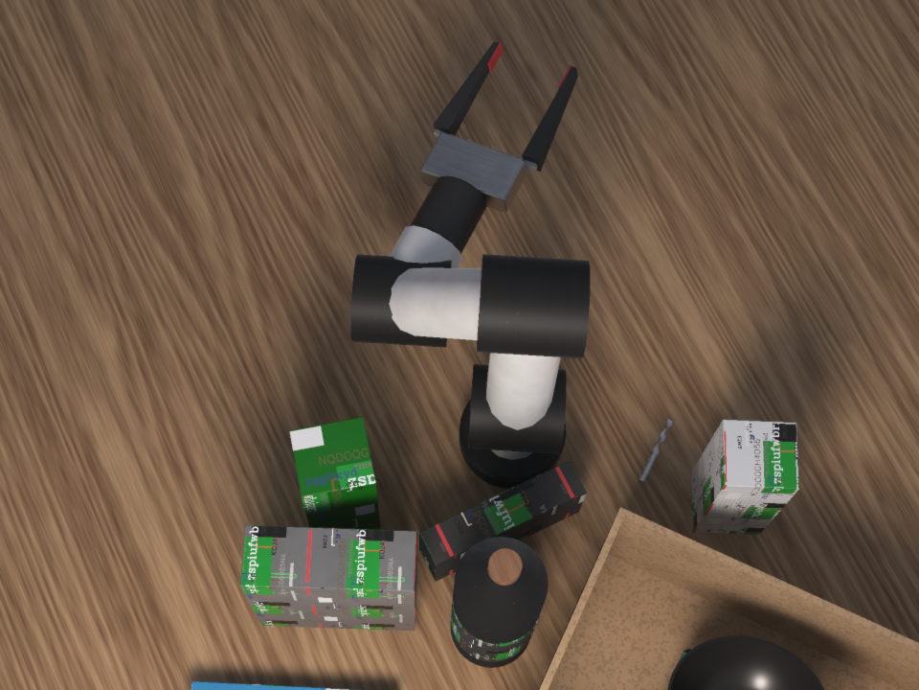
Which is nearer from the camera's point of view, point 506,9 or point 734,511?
point 734,511

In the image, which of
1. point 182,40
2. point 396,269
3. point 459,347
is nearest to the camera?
point 396,269

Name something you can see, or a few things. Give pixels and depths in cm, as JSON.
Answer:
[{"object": "bottle", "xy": [497, 601], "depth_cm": 144.8}]

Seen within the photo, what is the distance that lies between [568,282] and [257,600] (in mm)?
452

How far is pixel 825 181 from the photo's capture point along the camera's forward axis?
6.227 ft

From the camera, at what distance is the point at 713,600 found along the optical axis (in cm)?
171.0

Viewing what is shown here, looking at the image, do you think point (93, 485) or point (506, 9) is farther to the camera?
point (506, 9)

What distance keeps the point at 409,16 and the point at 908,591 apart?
89.9 cm

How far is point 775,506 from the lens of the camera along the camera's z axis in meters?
1.631

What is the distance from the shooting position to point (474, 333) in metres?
1.493

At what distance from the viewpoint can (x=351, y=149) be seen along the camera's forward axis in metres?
1.899

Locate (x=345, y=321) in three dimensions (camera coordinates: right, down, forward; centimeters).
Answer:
(-13.1, -2.7, 182.4)

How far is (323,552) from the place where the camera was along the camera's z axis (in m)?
1.513

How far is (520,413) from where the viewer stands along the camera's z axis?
5.245 feet

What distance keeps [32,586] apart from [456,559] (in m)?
0.460

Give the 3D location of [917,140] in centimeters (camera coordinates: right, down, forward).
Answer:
(55.2, -24.6, 192.0)

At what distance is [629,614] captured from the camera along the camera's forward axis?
171.3 centimetres

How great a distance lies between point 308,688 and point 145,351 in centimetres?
43.1
